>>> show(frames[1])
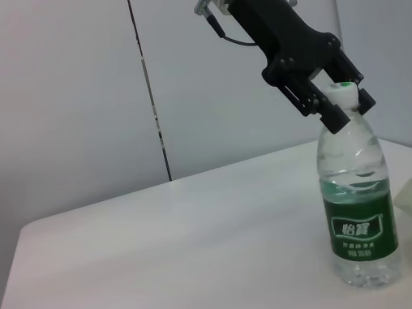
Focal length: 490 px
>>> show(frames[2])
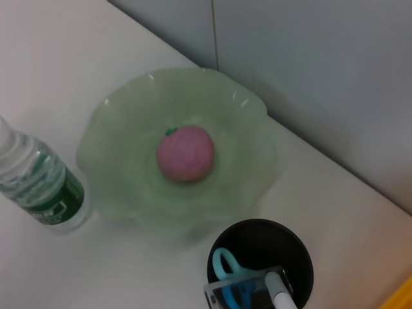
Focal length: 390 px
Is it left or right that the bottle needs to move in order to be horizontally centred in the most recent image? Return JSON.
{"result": "right"}
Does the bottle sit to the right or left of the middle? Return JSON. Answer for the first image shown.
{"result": "right"}
